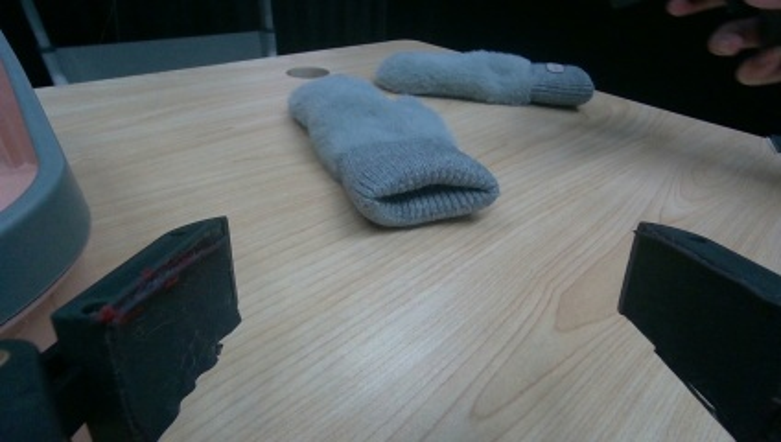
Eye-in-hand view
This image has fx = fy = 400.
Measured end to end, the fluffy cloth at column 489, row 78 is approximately 21.3 centimeters.
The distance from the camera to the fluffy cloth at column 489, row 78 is 40.4 centimeters.
